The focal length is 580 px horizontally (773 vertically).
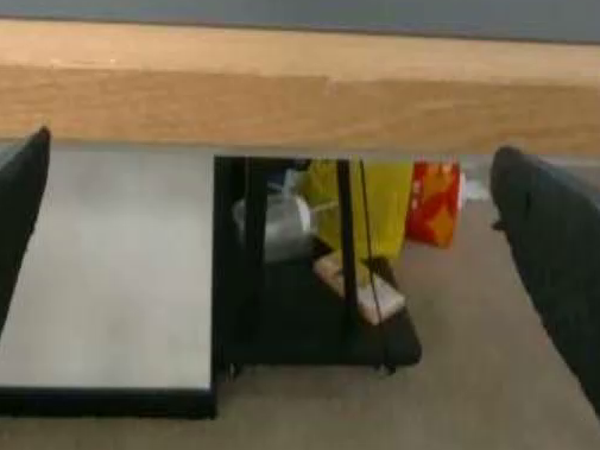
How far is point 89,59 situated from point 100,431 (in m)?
1.013

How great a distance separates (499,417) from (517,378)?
121 millimetres

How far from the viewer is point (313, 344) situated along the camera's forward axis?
124.1 centimetres

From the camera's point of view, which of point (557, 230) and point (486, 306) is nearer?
point (557, 230)

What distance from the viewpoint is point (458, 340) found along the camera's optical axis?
1435 millimetres

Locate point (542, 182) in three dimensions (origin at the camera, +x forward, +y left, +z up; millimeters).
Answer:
(112, -44, 6)

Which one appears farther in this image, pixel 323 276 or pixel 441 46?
pixel 323 276

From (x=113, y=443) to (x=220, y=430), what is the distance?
0.680 ft

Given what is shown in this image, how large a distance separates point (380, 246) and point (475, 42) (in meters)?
1.362

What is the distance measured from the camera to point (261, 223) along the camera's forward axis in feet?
3.972

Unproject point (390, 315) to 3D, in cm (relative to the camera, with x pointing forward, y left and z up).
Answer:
(132.9, -19.2, -14.6)

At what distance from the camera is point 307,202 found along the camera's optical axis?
4.920 ft

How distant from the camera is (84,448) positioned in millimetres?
1072

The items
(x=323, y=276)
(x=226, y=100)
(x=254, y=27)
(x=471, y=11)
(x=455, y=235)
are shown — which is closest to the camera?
(x=226, y=100)

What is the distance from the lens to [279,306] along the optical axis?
4.302 feet

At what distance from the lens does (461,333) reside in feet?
4.785

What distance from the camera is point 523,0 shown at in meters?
0.311

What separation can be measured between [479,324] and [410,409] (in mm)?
327

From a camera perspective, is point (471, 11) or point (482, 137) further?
point (471, 11)

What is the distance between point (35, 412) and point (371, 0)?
105.2 centimetres

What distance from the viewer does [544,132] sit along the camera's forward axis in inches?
9.04

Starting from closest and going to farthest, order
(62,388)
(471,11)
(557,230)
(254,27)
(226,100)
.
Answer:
(557,230)
(226,100)
(254,27)
(471,11)
(62,388)

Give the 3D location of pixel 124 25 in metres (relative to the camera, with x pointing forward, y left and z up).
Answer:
(0.233, 0.075, 0.064)
